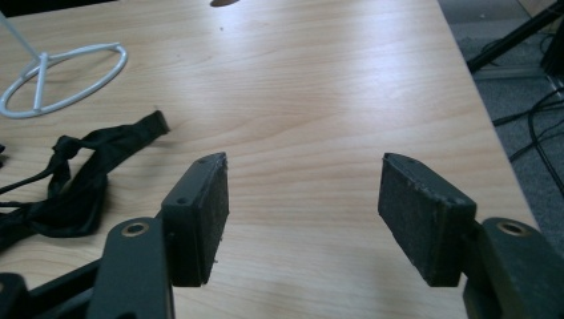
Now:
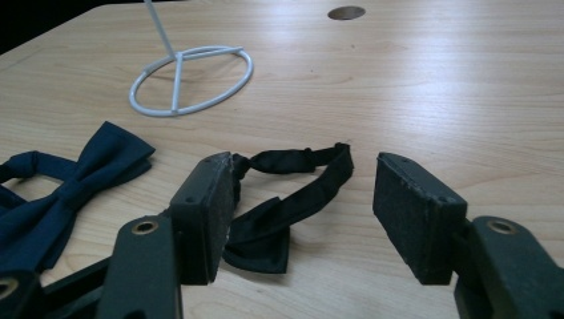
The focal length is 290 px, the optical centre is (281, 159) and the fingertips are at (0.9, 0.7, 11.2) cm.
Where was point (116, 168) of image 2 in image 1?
out of view
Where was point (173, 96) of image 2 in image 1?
[35, 96]
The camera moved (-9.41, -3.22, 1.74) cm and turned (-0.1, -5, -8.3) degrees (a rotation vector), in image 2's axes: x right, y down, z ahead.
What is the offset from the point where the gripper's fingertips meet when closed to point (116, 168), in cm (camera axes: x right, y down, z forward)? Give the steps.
Same point in image 1: out of view, so can't triangulate
Depth ≈ 21.2 cm
Right of the camera = (x − centre x) × depth / focal length = (116 − 281) × 21.2 / 290 = -12.1 cm
Down from the camera = (y − centre y) × depth / focal length = (168 − 159) × 21.2 / 290 = 0.7 cm
Offset = (right, down, depth) − fingertips = (-12.1, 0.7, 21.2) − (0.9, 0.7, 11.2) = (-13.0, 0.0, 10.0) cm
Between the fingers? no
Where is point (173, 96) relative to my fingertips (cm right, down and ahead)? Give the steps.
Same point in image 1: (35, 96)
Lens distortion: small
With the camera's turn undone = (35, 96) rotated by (0.1, 5, 8.3) degrees = (86, 69)
Disparity in x = 86 − 173 = -87 px
Pixels from centre = 86 − 281 = -195 px
Depth = (focal length × move right − pixels from centre × move ahead) / disparity = (290 × (-9.41) − (-195) × 1.74) / (-87) = (-2728.9 − (-339.3)) / (-87) = -2389.6 / (-87) = 27.5 cm
Right of the camera = (x − centre x) × depth / focal length = (173 − 281) × 27.5 / 290 = -10.2 cm
Down from the camera = (y − centre y) × depth / focal length = (96 − 159) × 27.5 / 290 = -6.0 cm
Offset = (right, down, depth) − fingertips = (-10.2, -6.0, 27.5) − (0.9, 0.7, 11.2) = (-11.1, -6.7, 16.3) cm
Between the fingers? no
